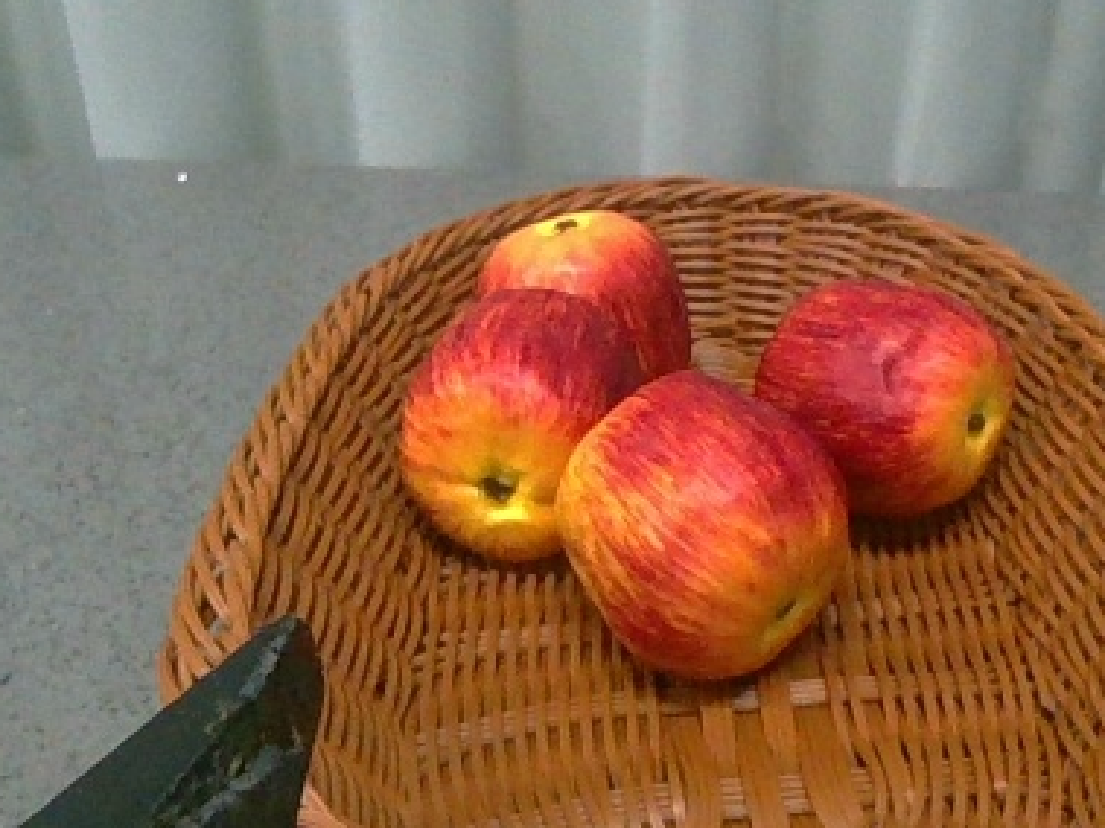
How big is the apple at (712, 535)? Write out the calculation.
True span ~ 6.9 cm
Edge pixels: (599, 423), (806, 629)
Apparent span = sqrt((806 - 599)**2 + (629 - 423)**2) = 292 px
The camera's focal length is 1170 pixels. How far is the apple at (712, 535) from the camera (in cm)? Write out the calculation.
Distance = focal length * true span / apparent span = 1170 * 6.9 / 292 = 27.6 cm
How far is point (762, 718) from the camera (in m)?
0.28
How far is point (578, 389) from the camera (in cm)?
30.2
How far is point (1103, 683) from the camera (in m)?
0.27
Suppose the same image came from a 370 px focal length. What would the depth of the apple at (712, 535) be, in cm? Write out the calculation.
Distance = focal length * true span / apparent span = 370 * 6.9 / 292 = 8.7 cm
